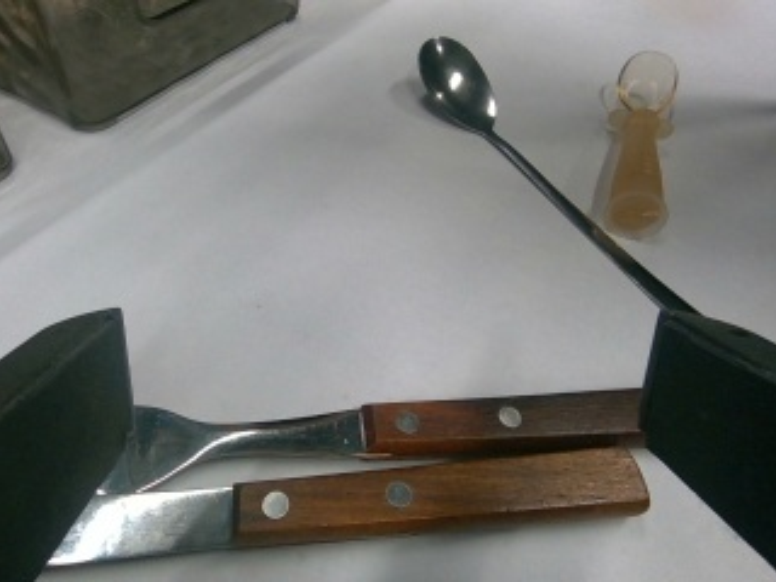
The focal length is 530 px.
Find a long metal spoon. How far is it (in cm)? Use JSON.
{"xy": [452, 73], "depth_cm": 23.2}
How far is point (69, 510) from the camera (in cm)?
7.4
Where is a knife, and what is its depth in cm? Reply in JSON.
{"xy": [578, 483], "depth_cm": 12.2}
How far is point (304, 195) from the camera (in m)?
0.196
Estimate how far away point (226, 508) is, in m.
0.115
